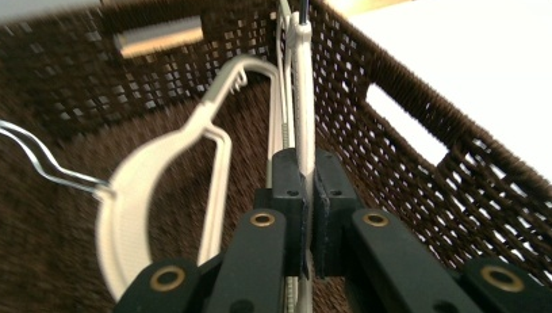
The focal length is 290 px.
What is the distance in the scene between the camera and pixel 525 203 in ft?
0.529

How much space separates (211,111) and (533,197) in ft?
0.709

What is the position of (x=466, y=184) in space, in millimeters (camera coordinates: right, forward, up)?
(122, 190, -18)

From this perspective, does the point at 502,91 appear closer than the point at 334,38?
No

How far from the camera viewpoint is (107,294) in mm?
209

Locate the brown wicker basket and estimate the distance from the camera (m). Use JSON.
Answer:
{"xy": [418, 190], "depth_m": 0.228}

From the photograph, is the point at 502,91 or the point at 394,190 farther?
the point at 502,91

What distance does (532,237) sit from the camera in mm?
165

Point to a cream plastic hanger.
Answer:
(303, 95)

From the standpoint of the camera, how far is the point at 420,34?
452 mm

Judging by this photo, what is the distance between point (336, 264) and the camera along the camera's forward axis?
8.3 centimetres

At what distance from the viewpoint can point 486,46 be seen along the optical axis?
0.447 metres

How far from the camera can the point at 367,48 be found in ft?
0.723

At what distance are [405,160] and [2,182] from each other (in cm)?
26.7

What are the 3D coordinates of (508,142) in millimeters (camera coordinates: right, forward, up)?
(263, 333, 15)

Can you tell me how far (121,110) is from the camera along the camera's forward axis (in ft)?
0.953

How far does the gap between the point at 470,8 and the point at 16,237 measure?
672 mm

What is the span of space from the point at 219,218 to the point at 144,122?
0.157 metres

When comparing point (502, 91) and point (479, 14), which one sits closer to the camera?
point (502, 91)
